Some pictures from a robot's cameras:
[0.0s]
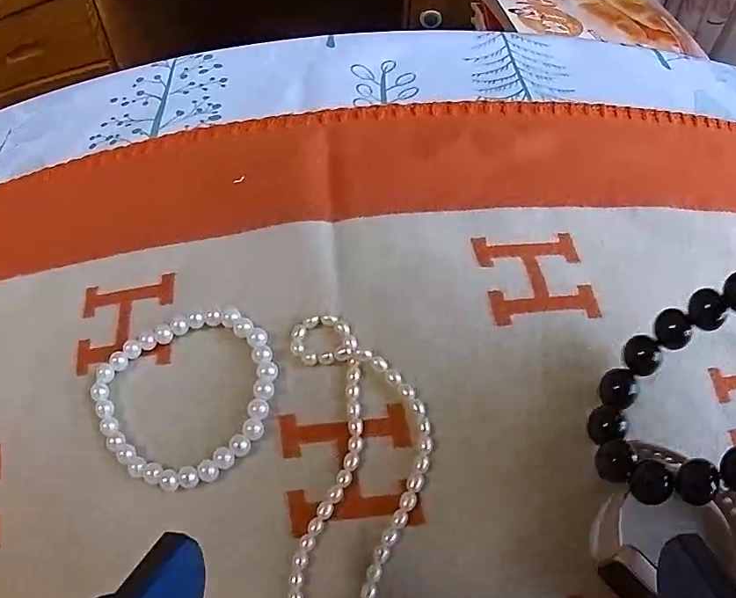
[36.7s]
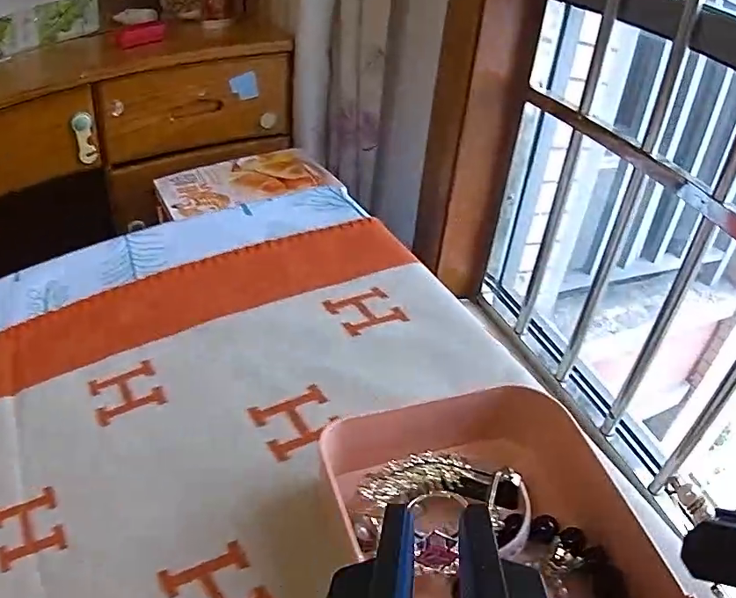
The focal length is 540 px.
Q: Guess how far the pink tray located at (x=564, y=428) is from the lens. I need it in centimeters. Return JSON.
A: {"answer_cm": 25.9}
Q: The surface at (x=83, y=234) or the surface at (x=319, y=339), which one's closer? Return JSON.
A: {"answer": "surface at (x=319, y=339)"}
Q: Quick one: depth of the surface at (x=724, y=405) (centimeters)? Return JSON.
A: {"answer_cm": 51.7}
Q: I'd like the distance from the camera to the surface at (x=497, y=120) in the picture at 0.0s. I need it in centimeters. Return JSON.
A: {"answer_cm": 26.7}
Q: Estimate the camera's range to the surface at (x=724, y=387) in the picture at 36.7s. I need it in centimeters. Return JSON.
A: {"answer_cm": 51.3}
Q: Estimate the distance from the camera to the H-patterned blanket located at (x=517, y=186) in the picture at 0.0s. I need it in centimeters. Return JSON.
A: {"answer_cm": 24.2}
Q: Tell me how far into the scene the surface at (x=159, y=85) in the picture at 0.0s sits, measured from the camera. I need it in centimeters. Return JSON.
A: {"answer_cm": 30.6}
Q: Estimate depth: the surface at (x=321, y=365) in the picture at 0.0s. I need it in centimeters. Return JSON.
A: {"answer_cm": 19.9}
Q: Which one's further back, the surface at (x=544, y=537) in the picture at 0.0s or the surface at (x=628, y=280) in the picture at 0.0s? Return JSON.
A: {"answer": "surface at (x=628, y=280) in the picture at 0.0s"}
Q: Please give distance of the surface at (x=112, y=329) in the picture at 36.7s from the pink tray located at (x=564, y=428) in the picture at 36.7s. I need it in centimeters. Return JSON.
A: {"answer_cm": 30.8}
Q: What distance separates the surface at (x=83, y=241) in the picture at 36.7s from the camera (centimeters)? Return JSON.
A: {"answer_cm": 90.3}
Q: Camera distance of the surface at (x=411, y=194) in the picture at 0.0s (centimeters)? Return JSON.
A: {"answer_cm": 24.0}
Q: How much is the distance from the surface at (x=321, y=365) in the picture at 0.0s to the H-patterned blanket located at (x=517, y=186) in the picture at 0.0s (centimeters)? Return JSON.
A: {"answer_cm": 12.3}
